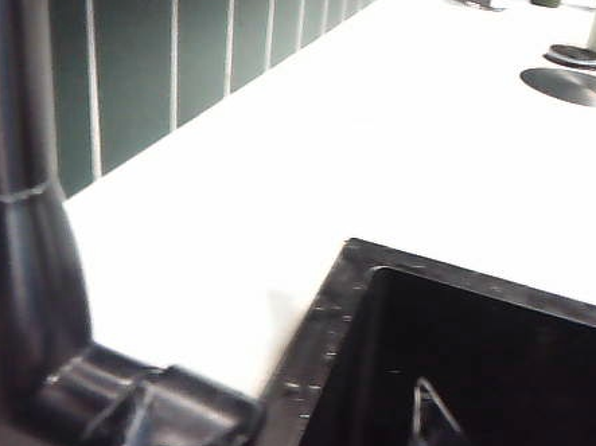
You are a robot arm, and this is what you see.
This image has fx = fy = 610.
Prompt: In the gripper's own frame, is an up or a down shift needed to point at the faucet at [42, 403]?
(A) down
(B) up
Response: (A)

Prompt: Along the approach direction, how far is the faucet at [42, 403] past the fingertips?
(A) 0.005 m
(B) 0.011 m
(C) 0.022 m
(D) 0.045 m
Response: (D)

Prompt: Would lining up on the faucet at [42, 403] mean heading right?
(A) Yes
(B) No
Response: (B)

